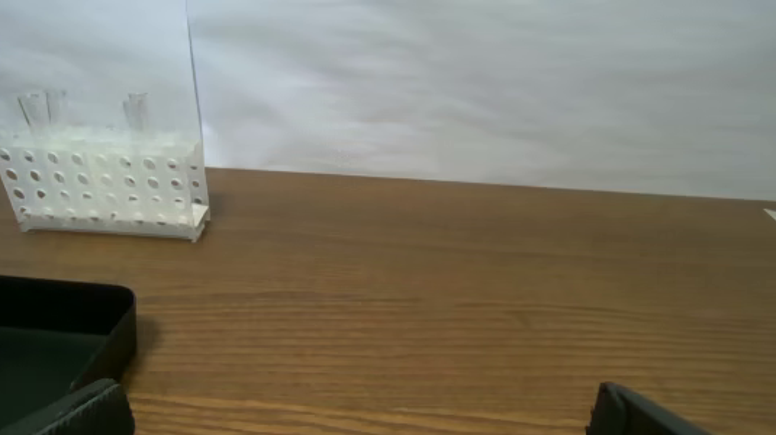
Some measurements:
### If you stood in front of the camera, facing it, which way, left or right, would you turn your head to look straight at the tray located at <7, 340>?
right

### To centre the white perforated rack located at <95, 180> in the next shot, should the wrist yaw right or left?
left

### To push the white perforated rack located at <95, 180> off the farther of the photo's left and right edges, which side of it do I poke, right or left?
left

